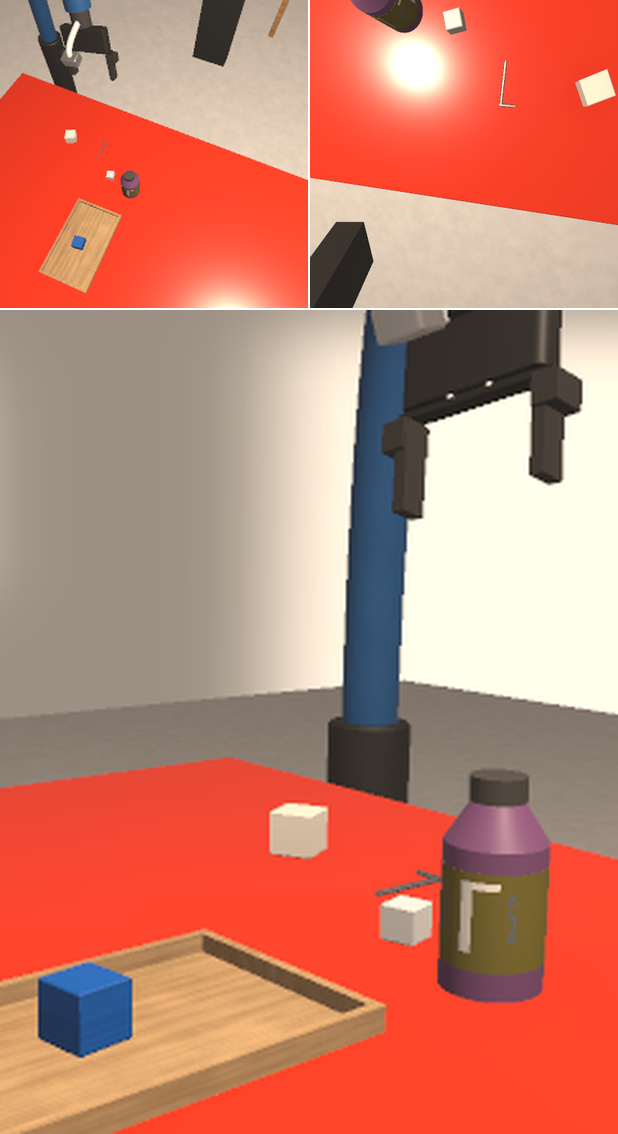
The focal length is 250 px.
The distance between the lens and the hex key near [503, 88] is 33.5 cm.
From the look of it, the spot at [471, 121] is 35.8 cm from the camera.
The straight-line distance between the cube near [596, 88] and the bottle near [389, 5] is 24.6 cm.
Of the spot at [315, 161] and the cube near [596, 88], the more distant from the viewpoint is the spot at [315, 161].
